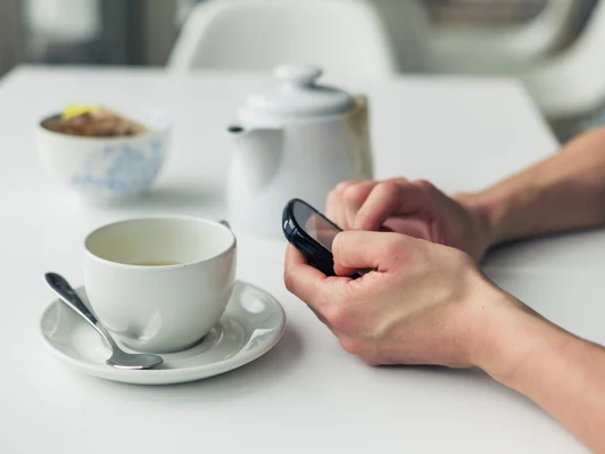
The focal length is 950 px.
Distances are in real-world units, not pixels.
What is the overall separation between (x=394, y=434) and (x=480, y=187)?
542 millimetres

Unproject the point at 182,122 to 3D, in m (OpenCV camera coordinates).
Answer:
(-0.16, -0.14, 1.29)

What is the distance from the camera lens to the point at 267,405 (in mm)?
605

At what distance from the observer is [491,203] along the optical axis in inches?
35.6

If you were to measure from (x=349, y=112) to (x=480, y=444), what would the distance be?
1.40 ft

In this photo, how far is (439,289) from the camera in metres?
0.62

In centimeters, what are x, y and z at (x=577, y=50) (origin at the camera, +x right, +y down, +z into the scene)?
(81, -52, 281)

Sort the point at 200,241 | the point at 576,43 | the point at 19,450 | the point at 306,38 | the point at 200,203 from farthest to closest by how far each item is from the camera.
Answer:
1. the point at 576,43
2. the point at 306,38
3. the point at 200,203
4. the point at 200,241
5. the point at 19,450

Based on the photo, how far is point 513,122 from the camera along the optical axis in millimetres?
1357

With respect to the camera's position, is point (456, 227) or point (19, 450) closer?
point (19, 450)

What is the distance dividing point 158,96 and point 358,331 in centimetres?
86

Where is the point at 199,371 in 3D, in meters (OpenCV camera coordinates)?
(-0.07, 0.09, 0.61)

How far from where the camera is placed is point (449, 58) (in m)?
3.09

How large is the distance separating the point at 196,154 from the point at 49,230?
29cm

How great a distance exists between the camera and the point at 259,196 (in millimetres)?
896

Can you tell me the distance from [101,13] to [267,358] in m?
2.64

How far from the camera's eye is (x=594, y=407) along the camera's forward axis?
1.81 feet

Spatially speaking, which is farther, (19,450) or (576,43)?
(576,43)

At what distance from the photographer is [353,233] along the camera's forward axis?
66cm

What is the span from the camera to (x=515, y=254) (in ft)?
2.89

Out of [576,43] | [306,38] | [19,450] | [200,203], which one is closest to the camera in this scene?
[19,450]

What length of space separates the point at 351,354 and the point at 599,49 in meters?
2.14

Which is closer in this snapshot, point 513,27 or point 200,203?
point 200,203
